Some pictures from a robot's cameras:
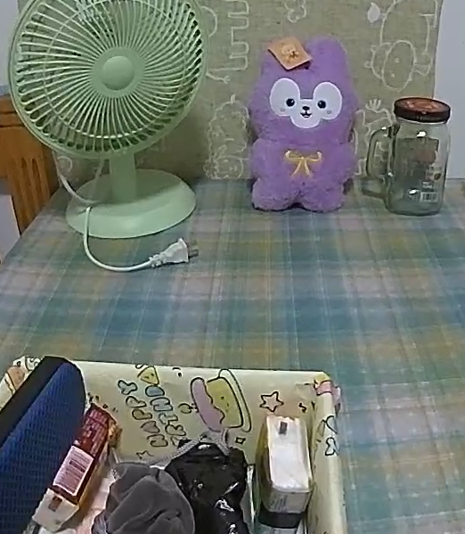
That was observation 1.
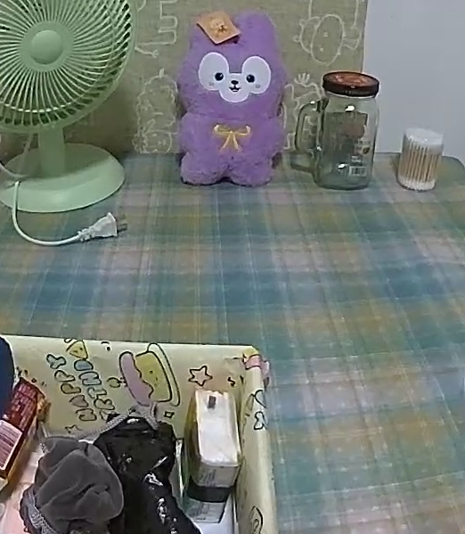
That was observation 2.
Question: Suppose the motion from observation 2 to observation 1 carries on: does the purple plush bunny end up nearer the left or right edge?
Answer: right

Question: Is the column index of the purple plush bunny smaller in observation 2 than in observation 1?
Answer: yes

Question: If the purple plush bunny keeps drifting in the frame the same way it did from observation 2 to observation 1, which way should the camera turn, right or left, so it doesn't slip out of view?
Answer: right

